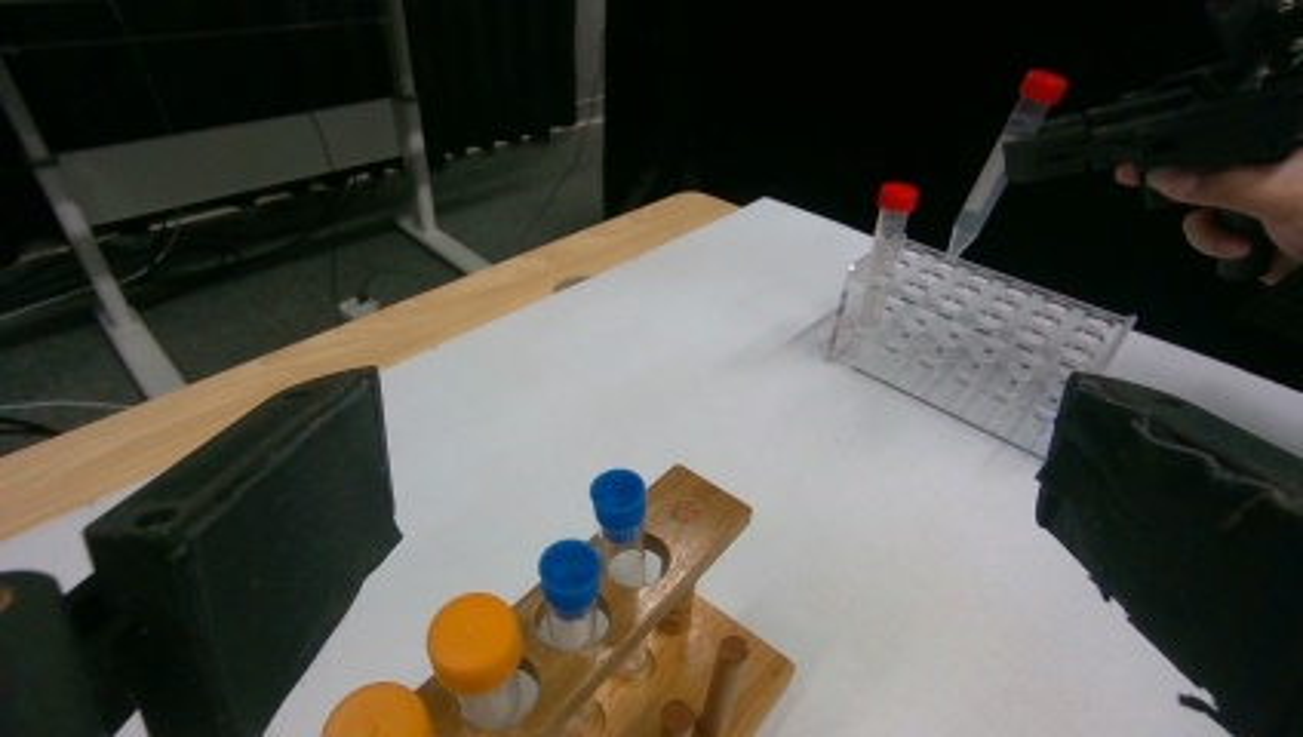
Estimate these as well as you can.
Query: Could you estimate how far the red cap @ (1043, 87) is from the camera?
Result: 35.6 cm
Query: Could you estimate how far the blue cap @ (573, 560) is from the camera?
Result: 17.6 cm
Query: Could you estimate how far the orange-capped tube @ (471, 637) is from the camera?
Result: 15.4 cm
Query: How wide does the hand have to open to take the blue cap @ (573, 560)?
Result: 1.5 cm
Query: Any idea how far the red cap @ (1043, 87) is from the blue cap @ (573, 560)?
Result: 35.6 cm
